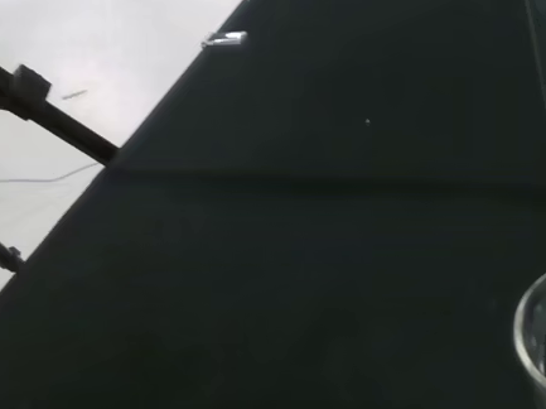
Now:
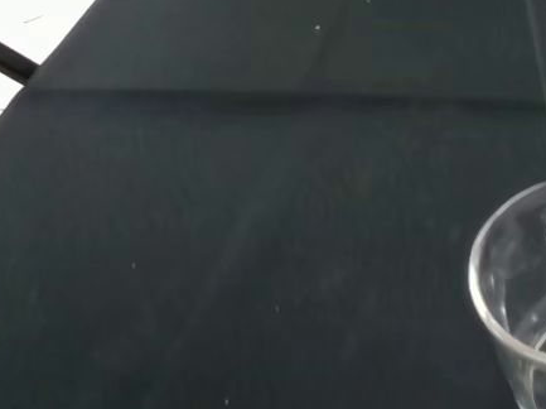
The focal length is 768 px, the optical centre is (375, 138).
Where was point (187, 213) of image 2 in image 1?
[258, 282]
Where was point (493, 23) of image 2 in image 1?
[522, 122]
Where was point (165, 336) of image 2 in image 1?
[243, 388]
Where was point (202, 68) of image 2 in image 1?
[266, 155]
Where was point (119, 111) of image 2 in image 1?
[193, 191]
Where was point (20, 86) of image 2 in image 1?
[101, 166]
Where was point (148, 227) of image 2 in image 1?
[223, 294]
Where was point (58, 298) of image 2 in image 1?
[147, 354]
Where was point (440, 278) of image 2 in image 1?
[481, 342]
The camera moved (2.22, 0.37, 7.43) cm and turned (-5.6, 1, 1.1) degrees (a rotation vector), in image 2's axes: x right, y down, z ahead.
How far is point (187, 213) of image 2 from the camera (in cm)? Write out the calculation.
Match in image 1: (258, 282)
Lens distortion: small
With the camera's turn undone = (258, 282) rotated by (5.6, -1, -1.1) degrees = (248, 208)
Disparity in x = 248 − 187 = 61 px
Pixels from centre = 248 − 375 = -127 px
Depth = (focal length × move right − pixels from centre × move ahead) ÷ disparity = (768 × 2.22 − (-127) × 7.43) ÷ 61 = (1704.96 − (-943.61)) ÷ 61 = 2648.57 ÷ 61 = 43.4 cm
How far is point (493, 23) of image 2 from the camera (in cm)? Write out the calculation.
Match in image 1: (522, 122)
Lens distortion: small
With the camera's turn undone = (522, 122) rotated by (5.6, -1, -1.1) degrees = (508, 44)
Disparity in y = 44 − 23 = 21 px
Pixels from centre = 44 − 138 = -94 px
Depth = (focal length × move down − pixels from centre × move ahead) ÷ disparity = (768 × 0.37 − (-94) × 7.43) ÷ 21 = (284.16 − (-698.42)) ÷ 21 = 982.58 ÷ 21 = 46.8 cm
